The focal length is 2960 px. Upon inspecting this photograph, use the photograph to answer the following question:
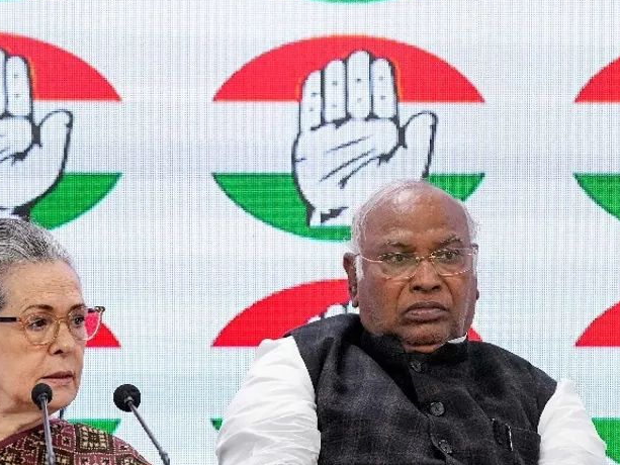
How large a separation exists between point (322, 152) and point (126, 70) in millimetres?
521

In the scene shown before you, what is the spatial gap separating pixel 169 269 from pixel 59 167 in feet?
1.21

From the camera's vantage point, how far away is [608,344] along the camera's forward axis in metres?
7.38

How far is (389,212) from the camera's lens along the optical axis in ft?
21.3

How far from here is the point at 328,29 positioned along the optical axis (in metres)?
7.36

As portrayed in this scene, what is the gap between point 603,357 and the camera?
7.39m

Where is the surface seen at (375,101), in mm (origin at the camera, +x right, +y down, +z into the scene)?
(163, -326, 7376)

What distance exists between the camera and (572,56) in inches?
291

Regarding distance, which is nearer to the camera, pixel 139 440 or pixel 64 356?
pixel 64 356

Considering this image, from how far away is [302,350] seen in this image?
21.1ft

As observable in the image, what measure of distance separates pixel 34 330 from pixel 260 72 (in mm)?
1531

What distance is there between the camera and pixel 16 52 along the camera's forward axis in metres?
7.31

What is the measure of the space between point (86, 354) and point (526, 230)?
44.4 inches

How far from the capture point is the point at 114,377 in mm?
7340

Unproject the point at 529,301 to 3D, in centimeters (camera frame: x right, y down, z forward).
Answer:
(55, 17, 738)

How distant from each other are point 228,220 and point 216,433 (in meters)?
0.53

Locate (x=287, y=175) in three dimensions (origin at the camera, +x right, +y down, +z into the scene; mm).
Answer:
(-55, -141, 7350)

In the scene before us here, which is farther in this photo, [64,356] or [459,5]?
[459,5]

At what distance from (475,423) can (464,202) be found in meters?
1.27

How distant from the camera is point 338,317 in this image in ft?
21.8

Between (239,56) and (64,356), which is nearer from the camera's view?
(64,356)
